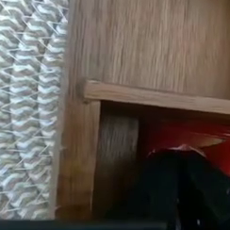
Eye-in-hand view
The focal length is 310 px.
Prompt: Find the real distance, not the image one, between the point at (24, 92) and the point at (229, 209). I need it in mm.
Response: 89 mm

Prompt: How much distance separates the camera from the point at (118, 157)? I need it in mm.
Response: Close to 117 mm.

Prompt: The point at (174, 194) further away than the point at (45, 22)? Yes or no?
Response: No.

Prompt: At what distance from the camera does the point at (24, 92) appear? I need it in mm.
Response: Somewhere near 122 mm.

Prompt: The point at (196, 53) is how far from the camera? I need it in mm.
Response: 129 mm.

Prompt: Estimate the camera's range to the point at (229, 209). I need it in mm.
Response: It's 61 mm away.

